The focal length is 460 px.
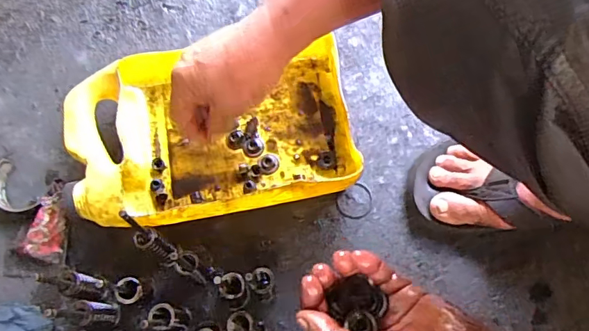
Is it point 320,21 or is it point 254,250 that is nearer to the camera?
point 320,21

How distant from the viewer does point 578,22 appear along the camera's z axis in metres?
0.135

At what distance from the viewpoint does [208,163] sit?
51.1 centimetres

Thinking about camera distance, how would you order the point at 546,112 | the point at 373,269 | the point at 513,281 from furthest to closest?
1. the point at 513,281
2. the point at 373,269
3. the point at 546,112

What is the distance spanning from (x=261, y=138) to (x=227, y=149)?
0.131 feet

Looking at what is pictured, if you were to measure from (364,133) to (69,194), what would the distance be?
1.031ft

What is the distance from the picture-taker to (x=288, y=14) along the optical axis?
1.083 ft

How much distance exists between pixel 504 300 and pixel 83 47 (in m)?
0.555

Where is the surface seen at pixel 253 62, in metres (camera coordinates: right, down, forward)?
(-0.031, -0.077, 0.345)

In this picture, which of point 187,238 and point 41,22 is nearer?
point 187,238

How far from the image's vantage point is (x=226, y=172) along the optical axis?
0.509 m

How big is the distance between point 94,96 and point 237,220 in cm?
19.6

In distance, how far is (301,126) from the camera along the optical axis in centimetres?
52.5

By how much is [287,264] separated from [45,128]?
1.045ft

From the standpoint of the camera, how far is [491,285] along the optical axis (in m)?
0.464

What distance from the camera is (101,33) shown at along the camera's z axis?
1.885 ft

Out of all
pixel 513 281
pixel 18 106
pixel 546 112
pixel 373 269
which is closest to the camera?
pixel 546 112

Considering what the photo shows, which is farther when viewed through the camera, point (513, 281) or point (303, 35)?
point (513, 281)

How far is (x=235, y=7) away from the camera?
0.595 metres

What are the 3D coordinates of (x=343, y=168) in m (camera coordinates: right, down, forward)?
(0.053, 0.003, 0.505)

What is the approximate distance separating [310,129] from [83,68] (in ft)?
0.939

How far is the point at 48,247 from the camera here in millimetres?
473

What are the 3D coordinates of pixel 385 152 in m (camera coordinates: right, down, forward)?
(0.101, -0.014, 0.515)
